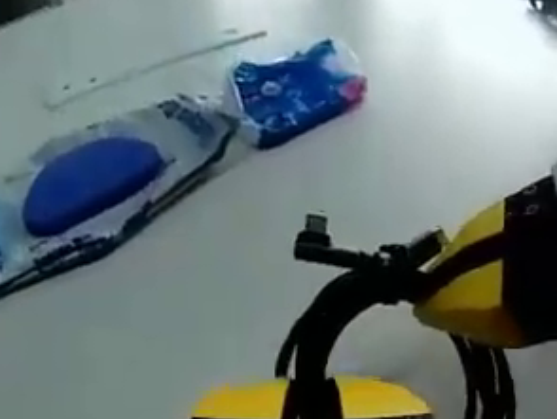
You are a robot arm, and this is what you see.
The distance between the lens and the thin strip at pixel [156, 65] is 43 cm.
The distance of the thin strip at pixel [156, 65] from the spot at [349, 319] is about 39 cm.
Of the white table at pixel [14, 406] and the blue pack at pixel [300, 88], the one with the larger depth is the blue pack.
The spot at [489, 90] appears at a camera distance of 39 cm.
